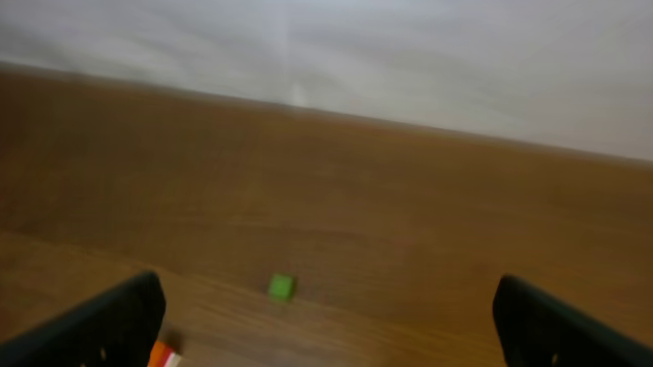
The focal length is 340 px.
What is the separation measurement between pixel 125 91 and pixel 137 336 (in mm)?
779

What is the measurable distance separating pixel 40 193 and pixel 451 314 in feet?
2.262

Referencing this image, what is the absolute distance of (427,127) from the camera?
0.658m

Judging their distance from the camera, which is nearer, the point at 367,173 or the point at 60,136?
the point at 367,173

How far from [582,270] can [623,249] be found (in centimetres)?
8.2

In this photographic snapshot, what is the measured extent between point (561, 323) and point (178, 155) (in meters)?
0.641

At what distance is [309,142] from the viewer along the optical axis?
2.091 feet

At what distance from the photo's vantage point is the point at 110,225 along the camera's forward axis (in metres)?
0.540

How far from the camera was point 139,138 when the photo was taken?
2.120ft

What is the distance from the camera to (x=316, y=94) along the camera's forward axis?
0.678 m

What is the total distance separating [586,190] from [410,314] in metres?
0.382

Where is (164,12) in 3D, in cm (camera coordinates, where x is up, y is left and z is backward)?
(31.0, 29.4, -61.3)

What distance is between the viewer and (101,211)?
0.555 metres

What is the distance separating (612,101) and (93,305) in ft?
2.286

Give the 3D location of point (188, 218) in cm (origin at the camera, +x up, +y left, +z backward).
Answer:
(-5.7, 22.2, -54.6)

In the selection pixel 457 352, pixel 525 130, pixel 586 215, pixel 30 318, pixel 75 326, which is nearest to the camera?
pixel 75 326

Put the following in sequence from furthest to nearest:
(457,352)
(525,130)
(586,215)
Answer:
(525,130)
(586,215)
(457,352)

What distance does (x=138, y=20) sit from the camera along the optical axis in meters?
0.639

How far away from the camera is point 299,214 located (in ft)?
1.801

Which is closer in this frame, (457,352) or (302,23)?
(457,352)

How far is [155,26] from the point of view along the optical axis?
2.100 ft

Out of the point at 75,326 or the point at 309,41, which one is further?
the point at 309,41

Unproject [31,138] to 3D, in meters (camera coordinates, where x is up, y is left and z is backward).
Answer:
(0.088, 0.568, -0.649)
